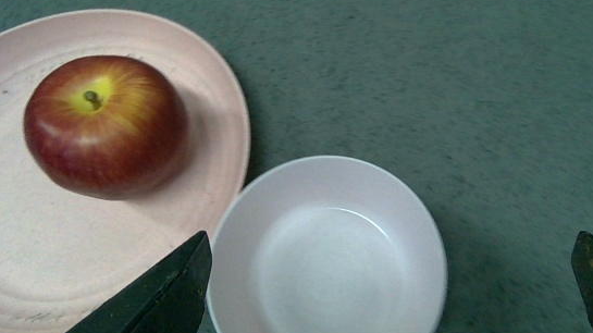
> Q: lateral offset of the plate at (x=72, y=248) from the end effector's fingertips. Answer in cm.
left 17.4 cm
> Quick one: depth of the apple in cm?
21.0 cm
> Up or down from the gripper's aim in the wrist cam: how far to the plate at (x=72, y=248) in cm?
down 11.4 cm
